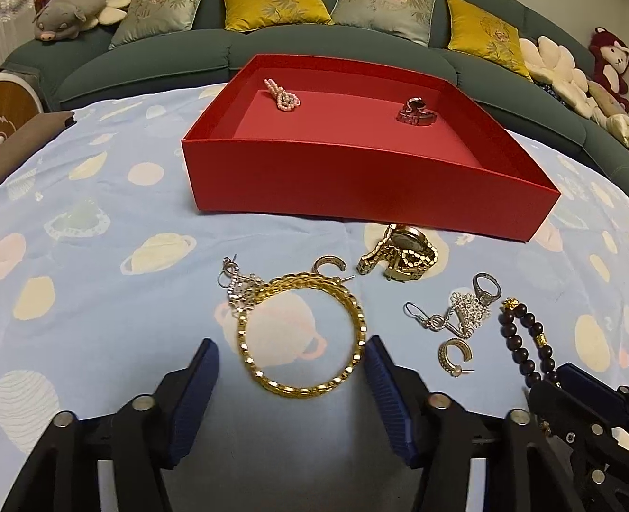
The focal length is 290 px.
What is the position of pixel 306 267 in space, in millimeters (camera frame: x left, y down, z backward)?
(4, 6, -152)

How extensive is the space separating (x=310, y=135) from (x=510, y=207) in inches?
6.76

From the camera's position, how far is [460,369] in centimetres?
11.9

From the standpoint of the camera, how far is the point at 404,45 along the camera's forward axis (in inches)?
30.35

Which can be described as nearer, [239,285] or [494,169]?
[239,285]

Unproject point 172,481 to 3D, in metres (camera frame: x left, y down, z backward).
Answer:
(0.053, 0.087, -0.079)

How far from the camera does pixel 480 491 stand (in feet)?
0.268

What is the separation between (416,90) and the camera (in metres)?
0.314

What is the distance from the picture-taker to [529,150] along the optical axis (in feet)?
1.043

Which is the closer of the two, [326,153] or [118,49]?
[326,153]

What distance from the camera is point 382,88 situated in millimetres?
316

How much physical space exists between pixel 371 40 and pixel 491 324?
97.6cm

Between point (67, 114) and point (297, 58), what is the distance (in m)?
0.345

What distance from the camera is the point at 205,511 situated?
73 millimetres

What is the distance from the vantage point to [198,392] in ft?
0.286

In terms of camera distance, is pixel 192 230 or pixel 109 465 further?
pixel 192 230

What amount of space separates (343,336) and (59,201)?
246 mm

